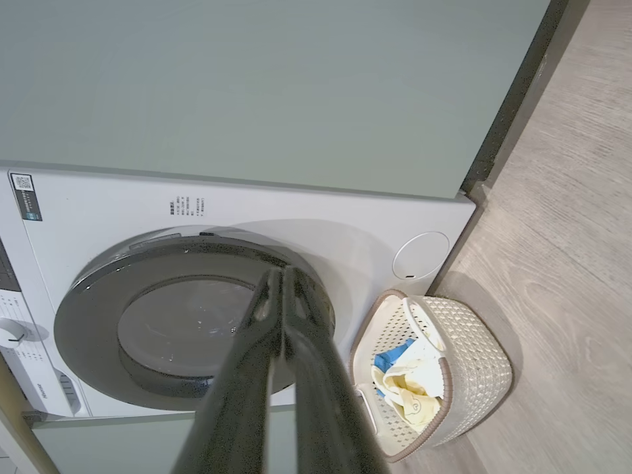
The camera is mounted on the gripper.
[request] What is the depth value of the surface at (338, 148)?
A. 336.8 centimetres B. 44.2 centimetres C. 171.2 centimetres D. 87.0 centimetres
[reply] B. 44.2 centimetres
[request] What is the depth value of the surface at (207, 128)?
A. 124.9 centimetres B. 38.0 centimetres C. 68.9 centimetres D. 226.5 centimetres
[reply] B. 38.0 centimetres
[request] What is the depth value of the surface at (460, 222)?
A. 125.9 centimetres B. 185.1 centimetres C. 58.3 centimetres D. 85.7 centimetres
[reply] C. 58.3 centimetres
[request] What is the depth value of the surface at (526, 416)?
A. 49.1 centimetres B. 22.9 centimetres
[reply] A. 49.1 centimetres
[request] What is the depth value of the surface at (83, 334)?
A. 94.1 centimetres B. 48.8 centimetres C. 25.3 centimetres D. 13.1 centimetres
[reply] B. 48.8 centimetres
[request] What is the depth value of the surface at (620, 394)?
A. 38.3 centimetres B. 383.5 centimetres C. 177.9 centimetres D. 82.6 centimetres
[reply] A. 38.3 centimetres
